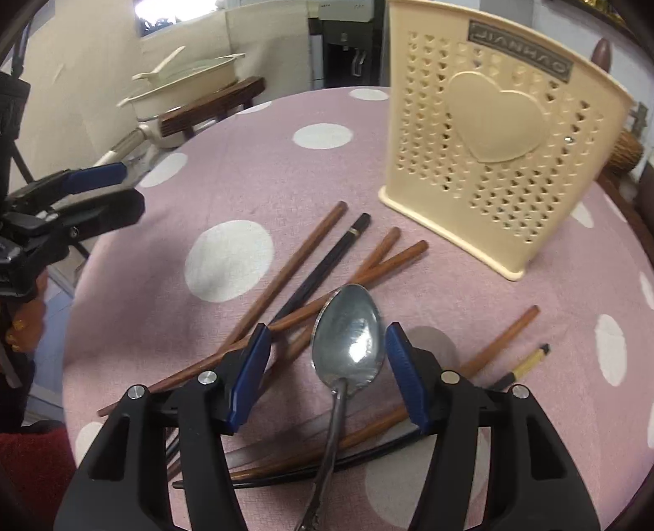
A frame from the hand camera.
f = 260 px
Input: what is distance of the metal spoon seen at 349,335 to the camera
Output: Roughly 12.1 cm
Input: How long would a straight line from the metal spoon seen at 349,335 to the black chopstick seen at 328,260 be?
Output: Roughly 5.7 cm
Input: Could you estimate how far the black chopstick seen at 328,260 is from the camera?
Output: Roughly 16.4 cm
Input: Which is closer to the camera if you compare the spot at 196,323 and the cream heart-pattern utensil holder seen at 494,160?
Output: The cream heart-pattern utensil holder seen at 494,160
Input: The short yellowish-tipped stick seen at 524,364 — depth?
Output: Roughly 11.4 cm
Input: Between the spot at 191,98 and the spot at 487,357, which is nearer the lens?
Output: The spot at 487,357
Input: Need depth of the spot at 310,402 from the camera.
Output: Roughly 11.8 cm
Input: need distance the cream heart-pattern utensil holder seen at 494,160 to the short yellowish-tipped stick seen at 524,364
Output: Roughly 12.3 cm
